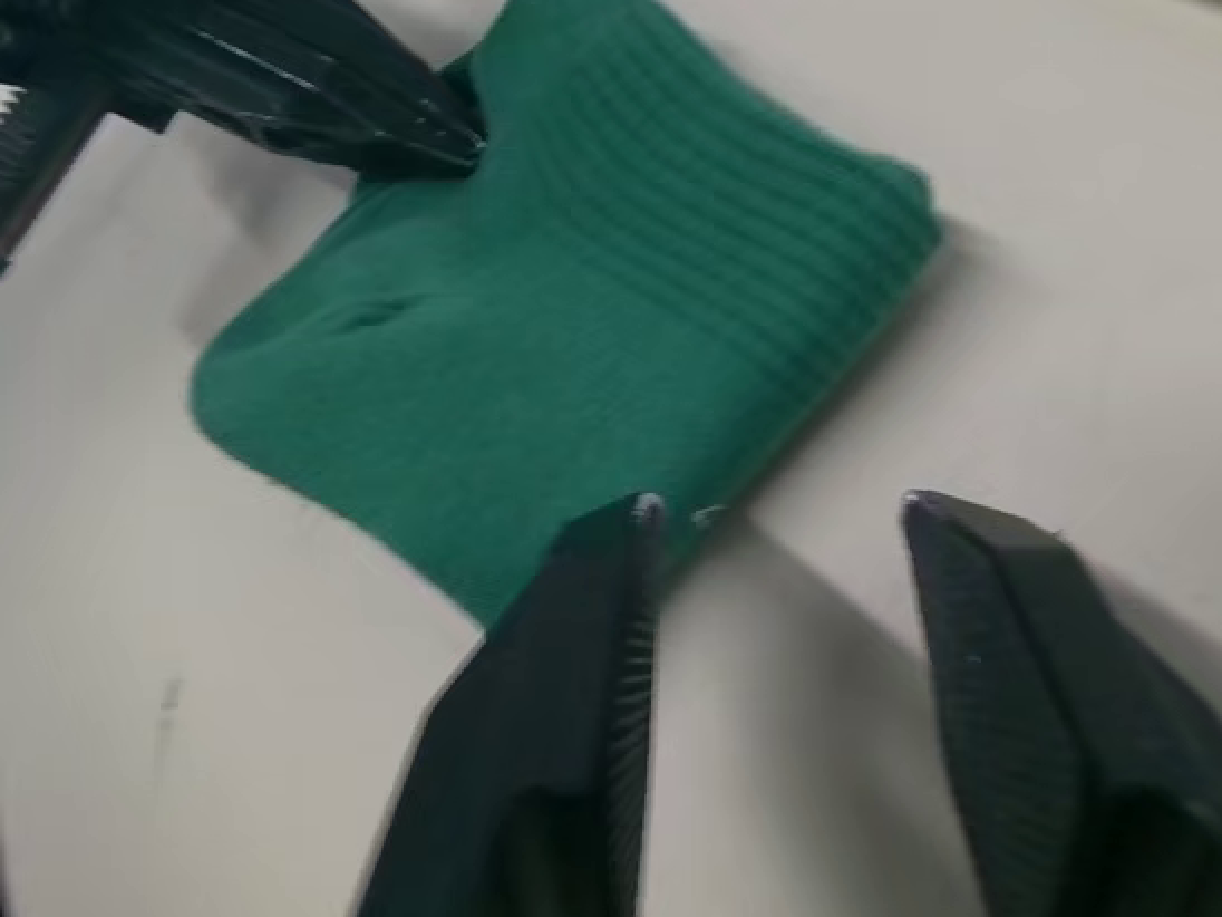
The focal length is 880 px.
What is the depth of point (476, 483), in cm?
12.6
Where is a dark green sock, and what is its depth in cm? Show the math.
Location: (542, 338)
Opposite edges: (377, 535), (757, 91)
Size in the image = sqrt((757 - 377)^2 + (535 - 91)^2) = 584 px
Actual size ≈ 8.6 cm
Distance = focal length * actual size / size in the image = 880 * 8.6 / 584 = 13.0 cm
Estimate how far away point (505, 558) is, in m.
0.120
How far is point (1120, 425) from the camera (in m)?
0.105
